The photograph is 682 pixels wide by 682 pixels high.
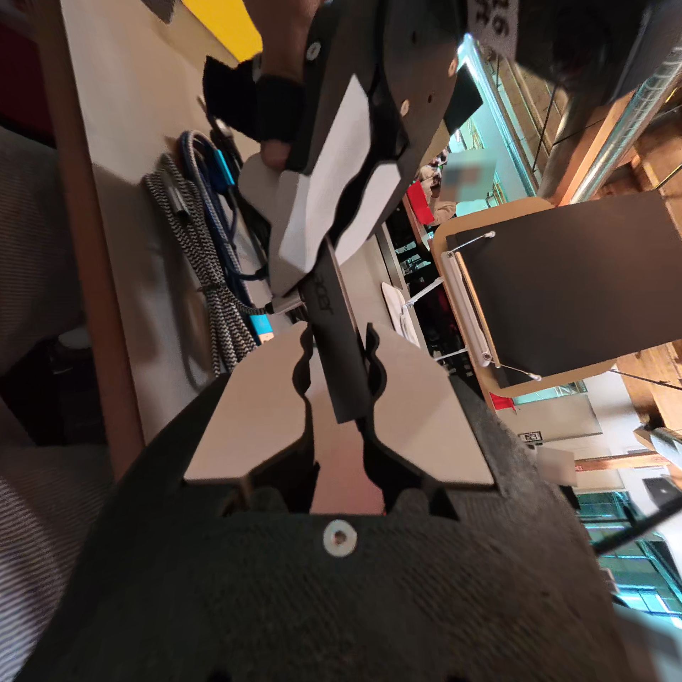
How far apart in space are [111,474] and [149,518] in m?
0.23

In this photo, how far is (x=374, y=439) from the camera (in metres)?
0.07

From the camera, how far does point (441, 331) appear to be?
210.5cm

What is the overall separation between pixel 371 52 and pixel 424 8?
1.20 inches

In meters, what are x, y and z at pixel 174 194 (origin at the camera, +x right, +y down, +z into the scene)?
(-0.101, -0.089, 0.174)

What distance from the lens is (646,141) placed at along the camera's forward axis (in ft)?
10.93

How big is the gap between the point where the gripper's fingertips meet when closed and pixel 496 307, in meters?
0.45

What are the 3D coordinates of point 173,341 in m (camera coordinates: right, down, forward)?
(-0.095, 0.000, 0.162)

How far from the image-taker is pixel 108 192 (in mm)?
157

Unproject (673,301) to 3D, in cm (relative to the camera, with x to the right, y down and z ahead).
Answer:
(59.7, -7.0, 51.4)

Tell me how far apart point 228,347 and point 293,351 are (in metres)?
0.08

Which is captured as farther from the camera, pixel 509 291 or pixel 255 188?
pixel 509 291

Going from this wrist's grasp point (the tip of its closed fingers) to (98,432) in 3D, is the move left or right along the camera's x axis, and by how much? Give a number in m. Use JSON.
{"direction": "left", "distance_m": 0.370}

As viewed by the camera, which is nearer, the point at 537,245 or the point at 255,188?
the point at 255,188

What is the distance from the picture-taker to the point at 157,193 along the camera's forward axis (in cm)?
17.5

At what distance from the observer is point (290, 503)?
194 millimetres

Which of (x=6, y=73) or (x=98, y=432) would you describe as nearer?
(x=98, y=432)

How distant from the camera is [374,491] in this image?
0.30 m

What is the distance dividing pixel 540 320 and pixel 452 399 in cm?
51.2

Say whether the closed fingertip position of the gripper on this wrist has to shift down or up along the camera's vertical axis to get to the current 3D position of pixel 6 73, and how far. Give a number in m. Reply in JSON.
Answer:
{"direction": "up", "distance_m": 0.557}

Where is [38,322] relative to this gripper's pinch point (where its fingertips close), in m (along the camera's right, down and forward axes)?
(-0.234, -0.007, 0.076)

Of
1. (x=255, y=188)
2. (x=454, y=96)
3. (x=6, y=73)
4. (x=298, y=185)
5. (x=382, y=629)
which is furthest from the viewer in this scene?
(x=454, y=96)

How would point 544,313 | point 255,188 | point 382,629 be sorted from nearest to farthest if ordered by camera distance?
1. point 382,629
2. point 255,188
3. point 544,313

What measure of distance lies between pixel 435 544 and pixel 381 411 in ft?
0.12

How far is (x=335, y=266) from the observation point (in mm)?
139

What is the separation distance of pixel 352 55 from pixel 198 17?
33.2cm

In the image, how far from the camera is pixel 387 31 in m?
0.11
